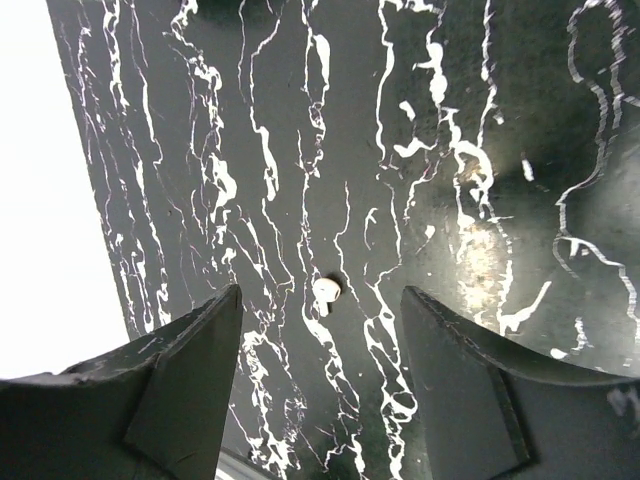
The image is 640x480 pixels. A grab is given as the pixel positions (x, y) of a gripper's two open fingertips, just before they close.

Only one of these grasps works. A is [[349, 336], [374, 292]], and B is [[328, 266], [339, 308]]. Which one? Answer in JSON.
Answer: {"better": "B", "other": "misses"}

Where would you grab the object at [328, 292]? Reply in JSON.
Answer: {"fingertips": [[320, 302], [342, 270]]}

